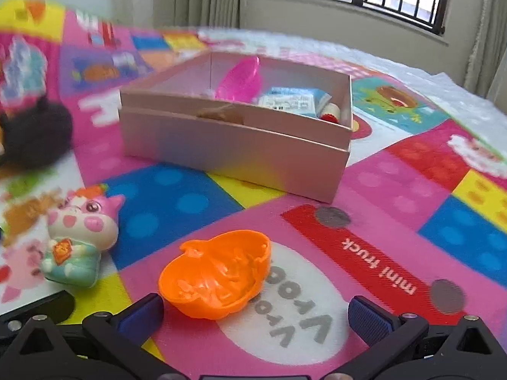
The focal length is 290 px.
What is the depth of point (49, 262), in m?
0.124
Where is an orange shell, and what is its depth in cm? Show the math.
Position in the image: (217, 278)
Endpoints: (158, 290), (270, 265)
Span in the image = √((270 − 158)² + (290 − 265)²) = 115 px
Actual span ≈ 5.5 cm
Distance from the camera = focal length × actual span / span in the image = 290 × 5.5 / 115 = 13.9 cm
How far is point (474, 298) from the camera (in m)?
0.154
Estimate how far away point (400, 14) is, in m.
1.301
